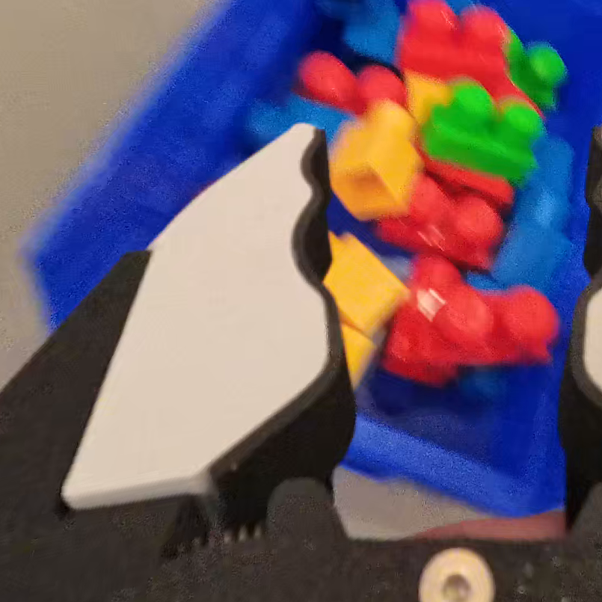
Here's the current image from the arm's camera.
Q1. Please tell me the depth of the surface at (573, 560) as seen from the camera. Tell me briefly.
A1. The distance between the lens and the surface at (573, 560) is 5.3 cm.

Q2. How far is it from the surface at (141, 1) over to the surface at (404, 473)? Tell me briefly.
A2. Between the surface at (141, 1) and the surface at (404, 473), the distance is 30.8 cm.

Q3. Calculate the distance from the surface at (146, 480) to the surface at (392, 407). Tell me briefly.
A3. distance from the surface at (146, 480) to the surface at (392, 407) is roughly 25.5 cm

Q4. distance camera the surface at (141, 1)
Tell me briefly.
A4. The depth of the surface at (141, 1) is 37.5 cm.

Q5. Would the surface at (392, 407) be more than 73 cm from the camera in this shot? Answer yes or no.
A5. No.

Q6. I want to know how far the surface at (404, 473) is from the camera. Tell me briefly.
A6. The surface at (404, 473) has a depth from the camera of 26.3 cm.

